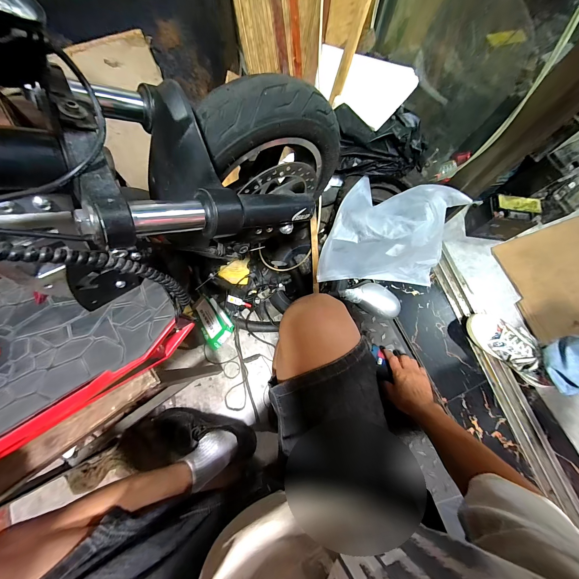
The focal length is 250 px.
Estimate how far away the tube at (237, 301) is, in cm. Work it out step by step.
Edges: (226, 298), (252, 306)
Physical span: about 8.4 cm
Span in pixels = sqrt((252 - 226)^2 + (306 - 298)^2) = 27 px
Distance from the camera = focal length * physical span / span in pixels = 250 * 8.4 / 27 = 77.8 cm
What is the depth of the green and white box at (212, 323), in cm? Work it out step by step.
Edges: (198, 299), (225, 341)
Physical span: about 15.9 cm
Span in pixels = sqrt((225 - 198)^2 + (341 - 299)^2) = 50 px
Distance from the camera = focal length * physical span / span in pixels = 250 * 15.9 / 50 = 79.5 cm
